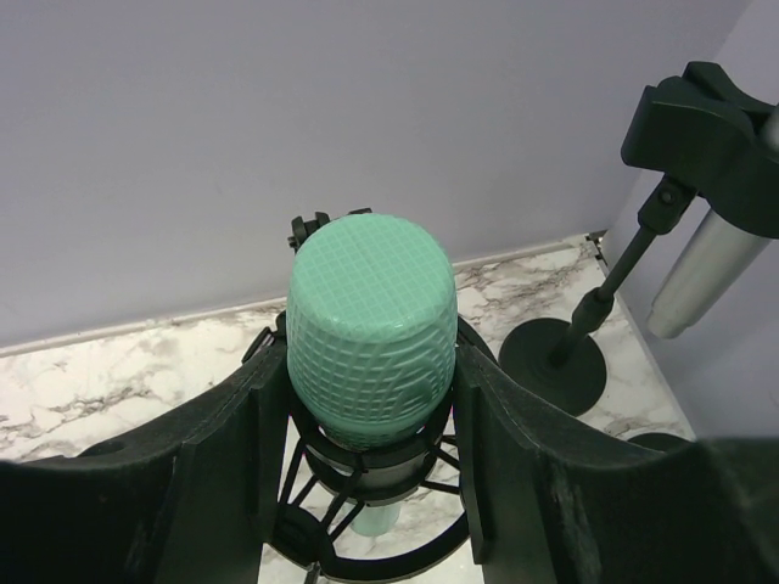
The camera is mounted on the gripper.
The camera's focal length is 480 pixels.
Q: how far is the black shock mount at 366,488 off the gripper centerline, left or right?
A: 0.2 cm left
Q: From the tips of the fingers, how far is it to the mint-green microphone at 371,321?
a. 12.4 cm
b. 5.7 cm
A: b
